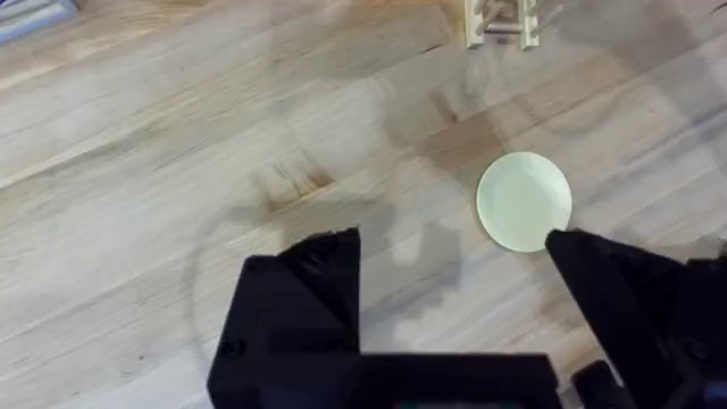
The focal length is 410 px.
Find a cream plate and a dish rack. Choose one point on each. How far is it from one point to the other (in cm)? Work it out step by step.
Cream plate: at (524, 201), depth ~ 47.7 cm
Dish rack: at (501, 21), depth ~ 49.5 cm
Difference in the image plane ~ 21.7 cm
Depth difference = 49.5 - 47.7 = 1.8 cm
Distance = sqrt(difference in the image plane**2 + depth difference**2) = sqrt(21.7**2 + 1.8**2) = 21.8 cm
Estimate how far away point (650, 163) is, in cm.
50.7
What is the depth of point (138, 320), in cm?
41.8
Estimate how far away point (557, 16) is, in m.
0.505
